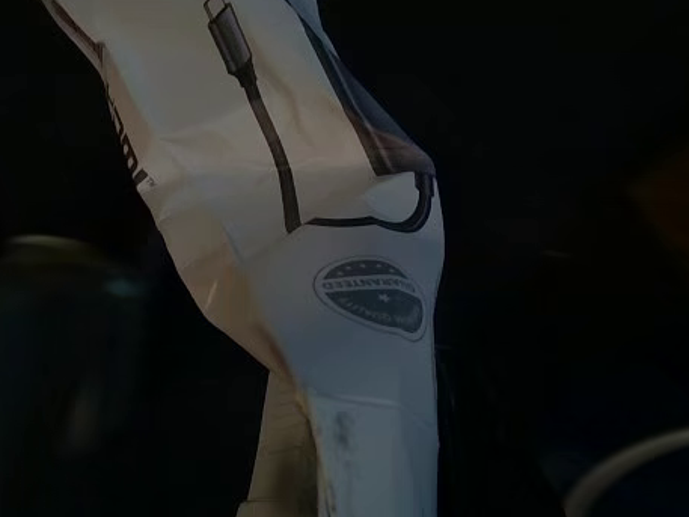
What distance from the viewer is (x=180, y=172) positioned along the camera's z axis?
11.1 cm

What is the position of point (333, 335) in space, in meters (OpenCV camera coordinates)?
(-0.001, 0.009, 0.068)

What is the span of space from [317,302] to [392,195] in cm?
3.5

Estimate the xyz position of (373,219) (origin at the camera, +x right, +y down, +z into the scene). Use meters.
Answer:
(0.004, -0.006, 0.092)

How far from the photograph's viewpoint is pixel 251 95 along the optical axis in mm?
114

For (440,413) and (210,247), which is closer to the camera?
(440,413)

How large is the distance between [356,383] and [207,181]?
5.8 centimetres

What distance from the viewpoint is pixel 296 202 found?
0.344ft

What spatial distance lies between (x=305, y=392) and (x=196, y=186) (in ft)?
0.190

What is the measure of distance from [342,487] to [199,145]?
7.3 centimetres

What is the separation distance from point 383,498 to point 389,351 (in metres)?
0.016

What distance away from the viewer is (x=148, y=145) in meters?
0.113

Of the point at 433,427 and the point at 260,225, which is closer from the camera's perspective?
the point at 433,427

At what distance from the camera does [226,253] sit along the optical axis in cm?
9.7

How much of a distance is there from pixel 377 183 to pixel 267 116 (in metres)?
0.025

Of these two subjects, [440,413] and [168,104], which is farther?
[168,104]

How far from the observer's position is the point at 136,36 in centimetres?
12.0

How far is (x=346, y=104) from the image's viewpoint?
0.378 ft

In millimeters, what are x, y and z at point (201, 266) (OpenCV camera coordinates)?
(-23, 1, 98)

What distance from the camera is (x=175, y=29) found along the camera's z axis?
4.70 inches

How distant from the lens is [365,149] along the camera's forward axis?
11.0 cm
